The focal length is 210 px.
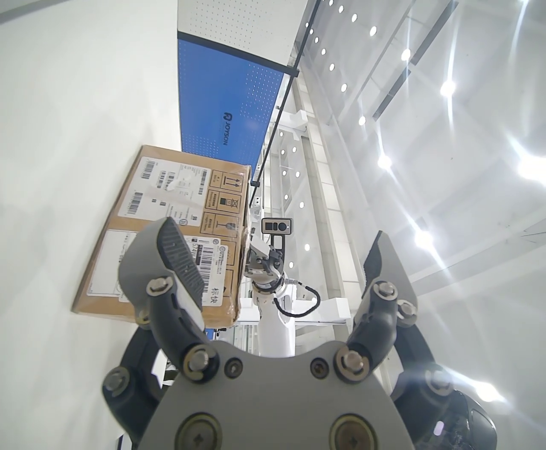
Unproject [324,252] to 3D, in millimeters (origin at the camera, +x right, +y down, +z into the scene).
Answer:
(1496, 883, 6653)

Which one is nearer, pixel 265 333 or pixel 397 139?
pixel 265 333

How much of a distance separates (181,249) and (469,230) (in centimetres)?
532.7

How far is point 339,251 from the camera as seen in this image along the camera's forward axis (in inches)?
244.49

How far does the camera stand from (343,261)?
6112mm

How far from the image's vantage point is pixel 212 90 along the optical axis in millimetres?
1913

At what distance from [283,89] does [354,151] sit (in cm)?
517.4

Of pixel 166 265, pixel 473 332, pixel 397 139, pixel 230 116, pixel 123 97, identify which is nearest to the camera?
pixel 166 265

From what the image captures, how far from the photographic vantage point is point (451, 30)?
3.803 metres

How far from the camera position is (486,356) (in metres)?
3.411

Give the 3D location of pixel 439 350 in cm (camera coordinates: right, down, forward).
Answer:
(342.5, 269.9, 409.4)

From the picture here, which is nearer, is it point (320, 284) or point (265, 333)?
point (265, 333)

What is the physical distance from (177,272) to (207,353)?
0.041 m

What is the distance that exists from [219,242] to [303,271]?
6.820 m

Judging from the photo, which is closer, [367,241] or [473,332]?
[473,332]

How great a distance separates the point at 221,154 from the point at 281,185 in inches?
235.52

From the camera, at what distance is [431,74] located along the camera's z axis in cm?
433.7

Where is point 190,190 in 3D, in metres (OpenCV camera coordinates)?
(-0.122, -0.047, 0.277)

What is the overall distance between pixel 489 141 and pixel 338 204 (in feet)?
13.162

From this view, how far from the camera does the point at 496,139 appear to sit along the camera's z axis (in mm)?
3402

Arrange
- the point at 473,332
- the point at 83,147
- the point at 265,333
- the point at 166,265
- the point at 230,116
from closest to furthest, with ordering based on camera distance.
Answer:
the point at 166,265
the point at 83,147
the point at 265,333
the point at 230,116
the point at 473,332

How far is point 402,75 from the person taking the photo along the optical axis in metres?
4.952

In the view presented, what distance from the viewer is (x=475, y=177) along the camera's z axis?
374.0 centimetres
